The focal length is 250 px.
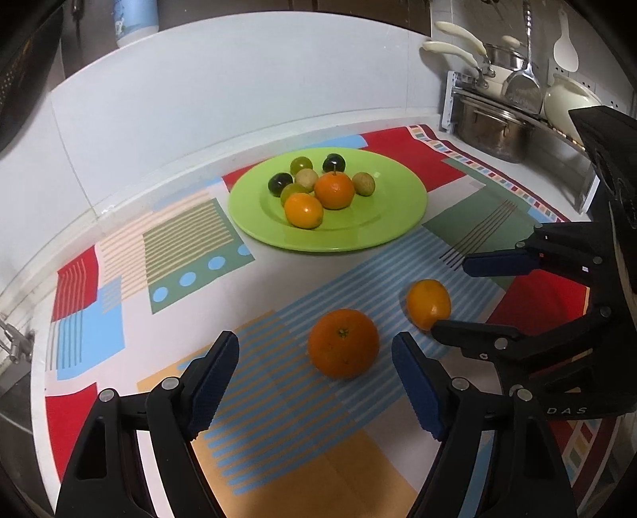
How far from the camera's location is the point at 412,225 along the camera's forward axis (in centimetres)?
19.9

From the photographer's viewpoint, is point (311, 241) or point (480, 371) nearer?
point (480, 371)

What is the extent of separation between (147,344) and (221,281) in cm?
8.5

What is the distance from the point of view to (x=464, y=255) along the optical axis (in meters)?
0.20

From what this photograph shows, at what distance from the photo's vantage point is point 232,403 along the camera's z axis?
0.13m

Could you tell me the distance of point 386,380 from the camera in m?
0.13

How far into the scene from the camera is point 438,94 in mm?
418

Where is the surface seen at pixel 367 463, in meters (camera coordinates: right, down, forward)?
(0.028, 0.105, 0.101)

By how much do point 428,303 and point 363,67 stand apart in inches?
15.56

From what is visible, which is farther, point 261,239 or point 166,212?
point 166,212

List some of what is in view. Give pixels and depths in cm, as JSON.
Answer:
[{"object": "smaller yellow-orange citrus", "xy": [428, 304], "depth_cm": 14.1}, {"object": "rack", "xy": [448, 103], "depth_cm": 40.2}, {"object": "colourful mat", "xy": [179, 247], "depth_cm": 22.6}, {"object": "big orange", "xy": [343, 343], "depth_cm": 12.1}, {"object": "green plate", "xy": [398, 207], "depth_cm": 23.0}]

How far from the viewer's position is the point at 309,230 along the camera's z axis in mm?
213

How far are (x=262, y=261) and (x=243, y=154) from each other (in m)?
0.18

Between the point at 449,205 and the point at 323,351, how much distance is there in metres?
0.23

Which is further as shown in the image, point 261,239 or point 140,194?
point 140,194

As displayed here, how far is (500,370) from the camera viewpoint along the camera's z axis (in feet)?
0.26

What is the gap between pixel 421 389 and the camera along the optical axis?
0.08 meters

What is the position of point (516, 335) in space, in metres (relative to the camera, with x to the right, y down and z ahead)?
(0.093, 0.030, 0.081)
